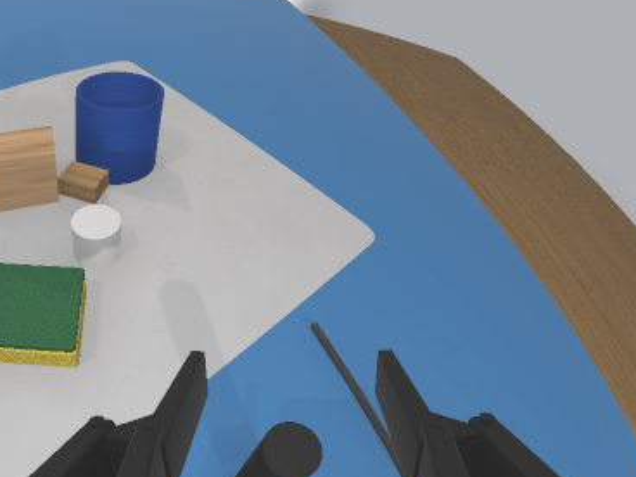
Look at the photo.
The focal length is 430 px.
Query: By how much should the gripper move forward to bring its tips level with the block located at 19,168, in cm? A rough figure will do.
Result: 15 cm.
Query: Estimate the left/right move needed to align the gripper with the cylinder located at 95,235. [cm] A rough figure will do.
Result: 14 cm left.
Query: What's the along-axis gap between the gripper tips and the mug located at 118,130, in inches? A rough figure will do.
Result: 8 in.
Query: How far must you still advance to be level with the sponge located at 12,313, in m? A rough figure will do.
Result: 0.07 m.
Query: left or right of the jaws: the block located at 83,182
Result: Left.
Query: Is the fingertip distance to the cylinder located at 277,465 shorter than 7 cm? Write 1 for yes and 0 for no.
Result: 1
